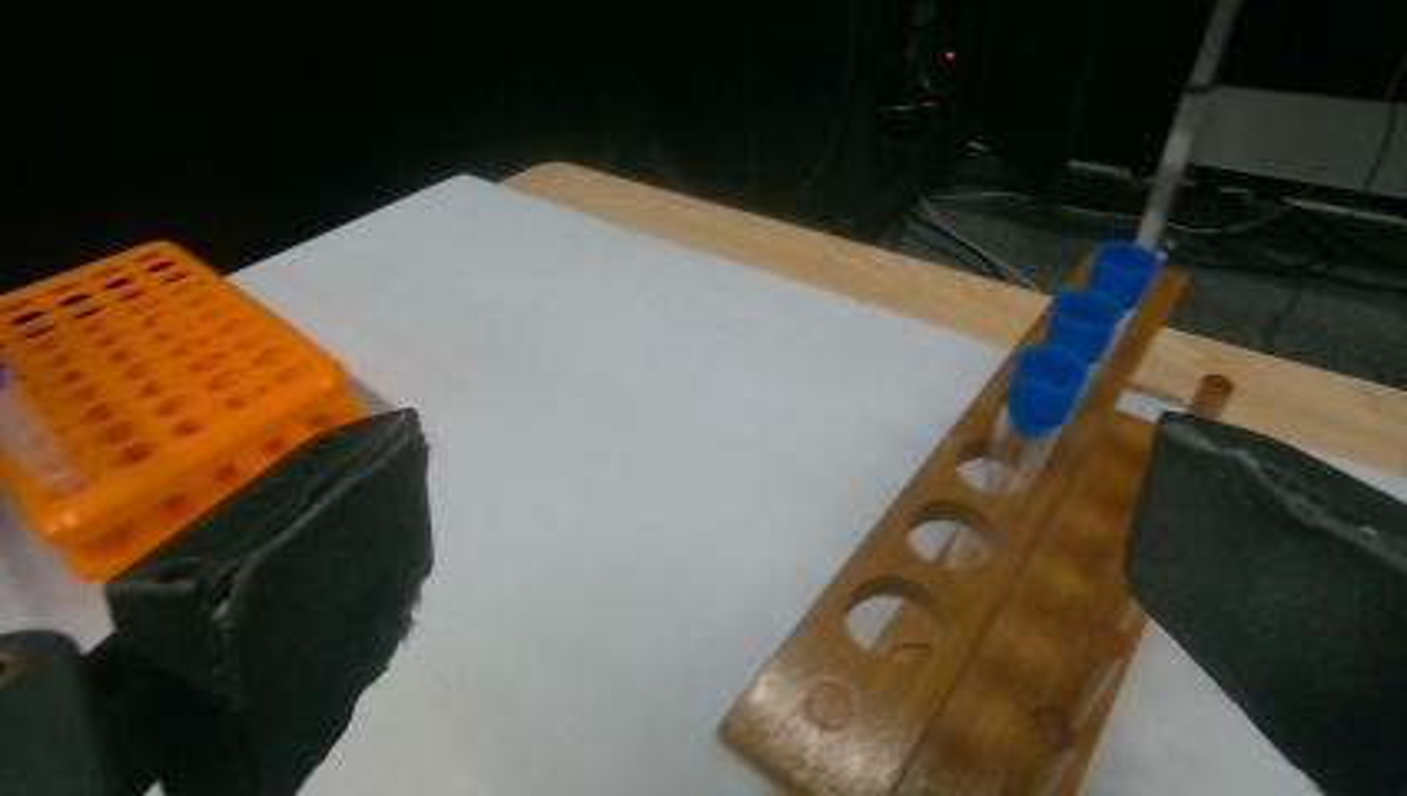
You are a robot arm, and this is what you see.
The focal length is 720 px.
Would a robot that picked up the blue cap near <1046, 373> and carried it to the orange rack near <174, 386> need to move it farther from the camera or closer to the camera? farther
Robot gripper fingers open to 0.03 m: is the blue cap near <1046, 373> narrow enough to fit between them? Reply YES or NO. YES
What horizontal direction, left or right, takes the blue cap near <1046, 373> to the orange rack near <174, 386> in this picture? left
